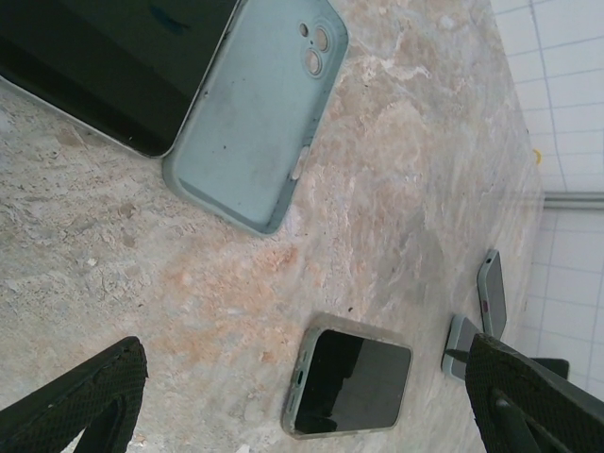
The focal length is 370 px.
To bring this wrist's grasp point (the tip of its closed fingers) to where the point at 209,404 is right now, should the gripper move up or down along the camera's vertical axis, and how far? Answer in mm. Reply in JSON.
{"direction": "down", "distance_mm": 60}

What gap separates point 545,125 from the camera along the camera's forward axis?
2.162 ft

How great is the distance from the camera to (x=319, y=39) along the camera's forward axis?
235mm

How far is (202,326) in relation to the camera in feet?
0.617

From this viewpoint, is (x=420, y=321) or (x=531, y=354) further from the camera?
(x=531, y=354)

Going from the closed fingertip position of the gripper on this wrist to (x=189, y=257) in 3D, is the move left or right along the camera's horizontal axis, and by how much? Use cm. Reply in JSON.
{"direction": "left", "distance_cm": 5.6}

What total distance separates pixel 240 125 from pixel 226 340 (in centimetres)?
11.6

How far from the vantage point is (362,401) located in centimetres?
28.9

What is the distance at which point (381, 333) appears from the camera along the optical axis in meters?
0.323

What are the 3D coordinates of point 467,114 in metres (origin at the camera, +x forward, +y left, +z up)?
(0.435, -0.197, 0.135)

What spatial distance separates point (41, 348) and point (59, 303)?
1.7 centimetres

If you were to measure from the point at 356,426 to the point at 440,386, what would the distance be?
0.653ft

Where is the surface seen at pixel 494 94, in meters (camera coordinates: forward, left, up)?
(0.503, -0.267, 0.183)

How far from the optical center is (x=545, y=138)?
689 millimetres

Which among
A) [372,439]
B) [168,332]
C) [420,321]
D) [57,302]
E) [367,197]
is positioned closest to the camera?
[57,302]

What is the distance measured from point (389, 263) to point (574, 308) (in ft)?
2.204

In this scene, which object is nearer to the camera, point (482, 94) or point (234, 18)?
point (234, 18)

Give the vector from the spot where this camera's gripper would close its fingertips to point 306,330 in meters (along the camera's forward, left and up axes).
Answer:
(0.153, -0.002, -0.036)

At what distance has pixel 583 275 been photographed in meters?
0.773

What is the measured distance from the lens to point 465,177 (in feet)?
1.462

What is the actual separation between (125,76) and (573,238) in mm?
951

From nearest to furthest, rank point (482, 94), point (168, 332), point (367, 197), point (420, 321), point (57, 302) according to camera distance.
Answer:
point (57, 302) < point (168, 332) < point (367, 197) < point (420, 321) < point (482, 94)

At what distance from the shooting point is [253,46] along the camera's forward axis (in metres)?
0.198

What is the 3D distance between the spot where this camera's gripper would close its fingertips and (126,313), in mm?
100

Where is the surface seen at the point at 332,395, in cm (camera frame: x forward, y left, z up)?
(25.9, -2.2, -11.8)

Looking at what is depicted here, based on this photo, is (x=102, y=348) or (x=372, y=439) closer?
(x=102, y=348)

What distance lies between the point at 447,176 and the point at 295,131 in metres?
0.243
